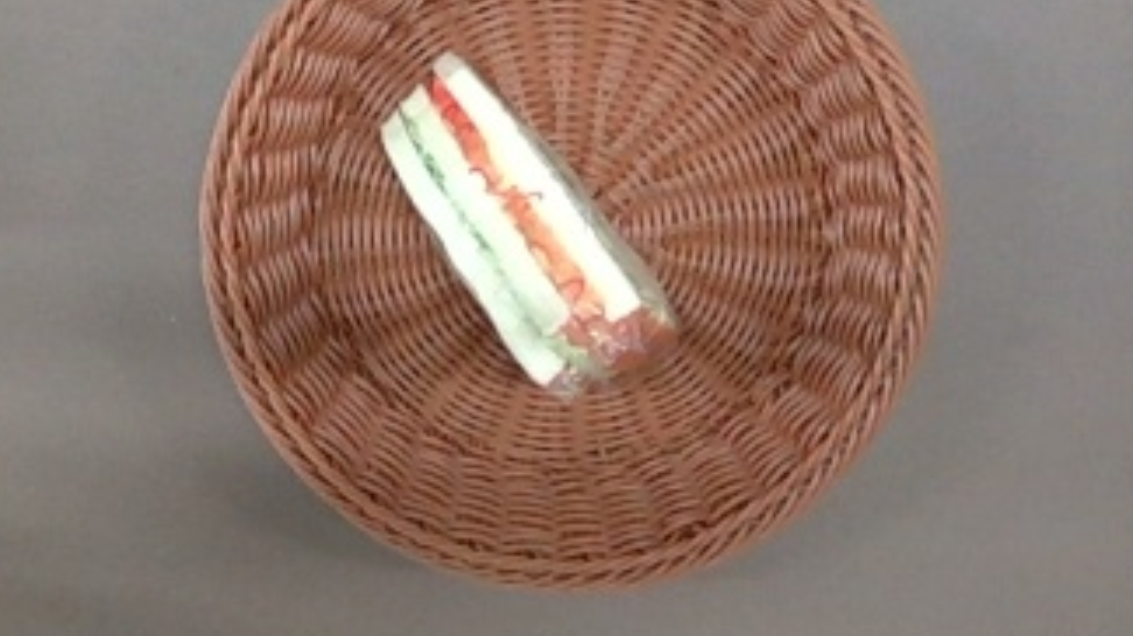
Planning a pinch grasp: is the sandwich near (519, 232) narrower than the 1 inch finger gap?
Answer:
no
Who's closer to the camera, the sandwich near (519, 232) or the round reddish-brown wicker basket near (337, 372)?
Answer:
the sandwich
